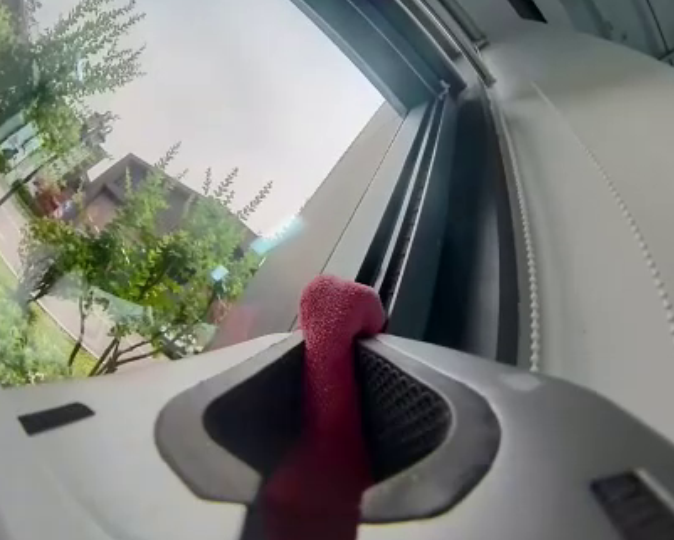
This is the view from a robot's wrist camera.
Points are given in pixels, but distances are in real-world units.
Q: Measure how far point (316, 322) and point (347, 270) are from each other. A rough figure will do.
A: 76 millimeters.
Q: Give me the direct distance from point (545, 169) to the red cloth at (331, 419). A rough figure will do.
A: 259 millimeters.
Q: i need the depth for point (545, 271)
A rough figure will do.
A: 147 millimeters.
